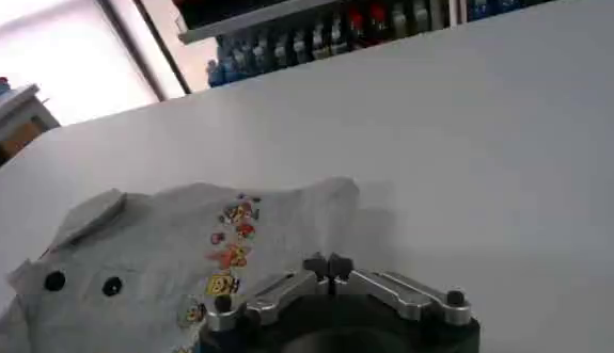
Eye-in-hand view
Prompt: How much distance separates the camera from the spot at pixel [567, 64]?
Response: approx. 33.7 cm

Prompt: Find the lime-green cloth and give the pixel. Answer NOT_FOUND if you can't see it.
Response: NOT_FOUND

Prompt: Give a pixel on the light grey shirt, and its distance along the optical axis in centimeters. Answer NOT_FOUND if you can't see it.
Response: [154, 265], 27.5 cm

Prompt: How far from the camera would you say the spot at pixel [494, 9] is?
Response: approx. 111.8 cm

